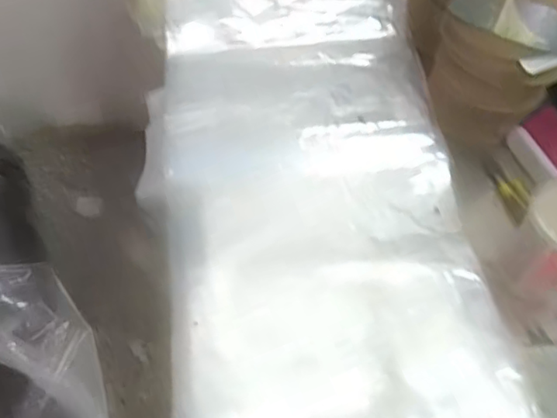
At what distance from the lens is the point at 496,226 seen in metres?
0.814

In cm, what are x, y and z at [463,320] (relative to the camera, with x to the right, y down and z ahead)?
(20.9, 12.7, 71.9)

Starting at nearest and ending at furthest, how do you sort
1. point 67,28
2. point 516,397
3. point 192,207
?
1. point 516,397
2. point 192,207
3. point 67,28

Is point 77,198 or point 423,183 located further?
point 77,198

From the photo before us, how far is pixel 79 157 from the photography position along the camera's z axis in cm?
151.5

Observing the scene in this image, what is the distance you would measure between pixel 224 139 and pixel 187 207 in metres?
0.116

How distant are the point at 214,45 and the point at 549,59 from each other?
1.517ft

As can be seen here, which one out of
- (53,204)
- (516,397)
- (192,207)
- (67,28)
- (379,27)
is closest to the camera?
(516,397)

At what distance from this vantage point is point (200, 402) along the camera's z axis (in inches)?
25.82

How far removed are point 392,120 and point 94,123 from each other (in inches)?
36.43

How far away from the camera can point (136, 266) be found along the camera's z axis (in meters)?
1.385

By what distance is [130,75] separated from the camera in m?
1.447

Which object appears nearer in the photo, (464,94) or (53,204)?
(464,94)

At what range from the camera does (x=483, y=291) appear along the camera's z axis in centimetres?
73.8

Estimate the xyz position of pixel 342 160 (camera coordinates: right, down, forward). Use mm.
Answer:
(83, -64, 807)

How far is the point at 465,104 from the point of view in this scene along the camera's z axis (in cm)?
86.5

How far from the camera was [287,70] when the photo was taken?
35.63 inches

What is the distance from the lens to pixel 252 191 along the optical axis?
77.6 centimetres

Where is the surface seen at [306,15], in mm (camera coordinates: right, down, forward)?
(43, -306, 949)

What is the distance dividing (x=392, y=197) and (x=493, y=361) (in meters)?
0.228

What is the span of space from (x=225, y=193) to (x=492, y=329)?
349 millimetres

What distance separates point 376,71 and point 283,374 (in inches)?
18.85

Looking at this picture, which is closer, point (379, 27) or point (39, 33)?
point (379, 27)
